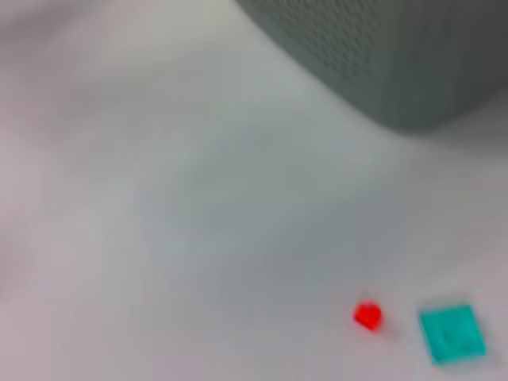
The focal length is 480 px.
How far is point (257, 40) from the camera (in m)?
0.452
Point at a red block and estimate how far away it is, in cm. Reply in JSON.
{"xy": [367, 317], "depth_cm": 31.6}
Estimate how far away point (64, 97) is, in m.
0.452
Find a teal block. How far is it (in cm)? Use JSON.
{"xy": [452, 334], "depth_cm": 30.2}
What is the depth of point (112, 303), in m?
0.342
